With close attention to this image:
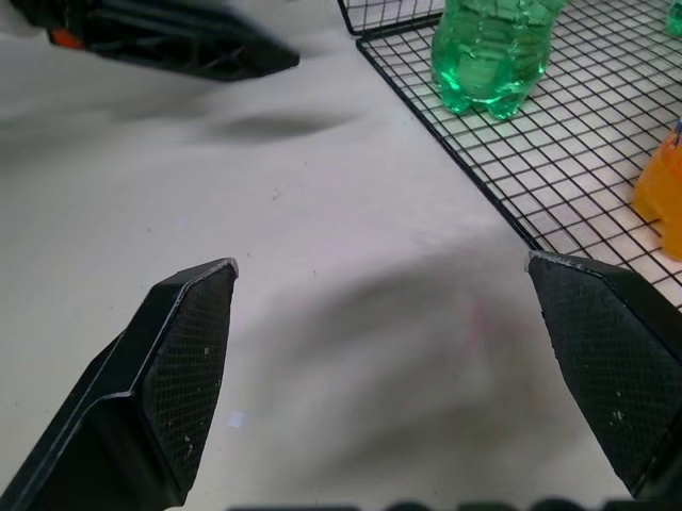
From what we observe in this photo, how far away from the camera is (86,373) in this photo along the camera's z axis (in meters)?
0.06

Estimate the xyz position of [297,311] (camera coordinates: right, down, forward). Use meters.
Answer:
(-0.015, 0.022, 0.166)

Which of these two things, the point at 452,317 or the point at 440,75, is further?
the point at 440,75

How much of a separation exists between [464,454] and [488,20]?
0.20m

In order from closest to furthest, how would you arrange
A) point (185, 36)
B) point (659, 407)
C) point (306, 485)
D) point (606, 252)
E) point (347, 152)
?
point (659, 407)
point (306, 485)
point (185, 36)
point (606, 252)
point (347, 152)

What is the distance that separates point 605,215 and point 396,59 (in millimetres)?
165

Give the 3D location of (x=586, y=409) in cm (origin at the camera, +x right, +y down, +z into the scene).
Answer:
(4.9, 3.0, 8.1)

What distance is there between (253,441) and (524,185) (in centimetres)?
16.9

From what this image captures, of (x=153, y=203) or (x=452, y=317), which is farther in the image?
(x=153, y=203)

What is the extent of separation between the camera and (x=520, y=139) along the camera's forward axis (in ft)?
0.75

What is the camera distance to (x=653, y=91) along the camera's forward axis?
0.25m

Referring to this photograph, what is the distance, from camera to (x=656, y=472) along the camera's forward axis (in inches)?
2.51

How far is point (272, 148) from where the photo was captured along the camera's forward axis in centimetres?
22.7

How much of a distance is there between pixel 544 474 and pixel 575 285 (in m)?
0.07

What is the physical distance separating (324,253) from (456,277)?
0.186ft

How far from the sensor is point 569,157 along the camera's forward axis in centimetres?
22.0

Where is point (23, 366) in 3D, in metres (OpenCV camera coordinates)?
(-0.116, 0.042, 0.155)

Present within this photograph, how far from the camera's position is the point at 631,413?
6.8 centimetres

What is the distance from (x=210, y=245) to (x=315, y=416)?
89mm

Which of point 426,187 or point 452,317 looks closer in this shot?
point 452,317

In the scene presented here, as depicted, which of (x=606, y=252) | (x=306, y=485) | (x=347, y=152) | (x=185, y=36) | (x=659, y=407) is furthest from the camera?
(x=347, y=152)

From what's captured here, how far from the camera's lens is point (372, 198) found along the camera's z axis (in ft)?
0.67

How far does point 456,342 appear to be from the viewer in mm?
157
